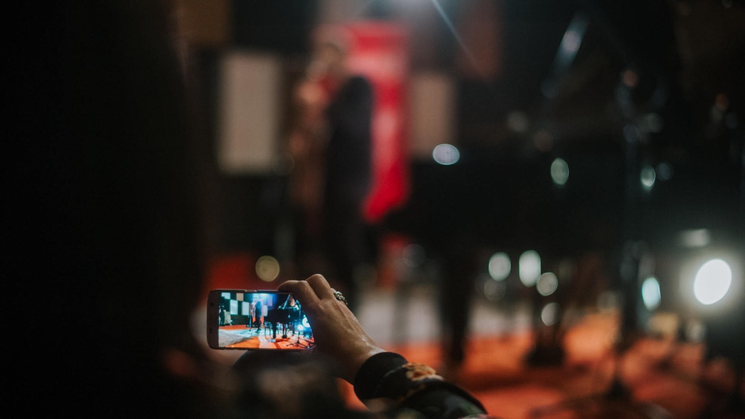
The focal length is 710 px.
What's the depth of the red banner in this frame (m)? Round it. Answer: 4.9
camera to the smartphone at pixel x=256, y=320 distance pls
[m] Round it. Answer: 0.9
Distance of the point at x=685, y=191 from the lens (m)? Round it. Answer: 2.1
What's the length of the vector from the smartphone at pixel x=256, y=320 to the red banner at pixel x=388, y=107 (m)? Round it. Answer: 4.1
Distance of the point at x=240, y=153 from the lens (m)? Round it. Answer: 4.9
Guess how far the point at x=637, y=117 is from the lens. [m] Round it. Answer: 2.2
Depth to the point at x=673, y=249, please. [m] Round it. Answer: 2.1
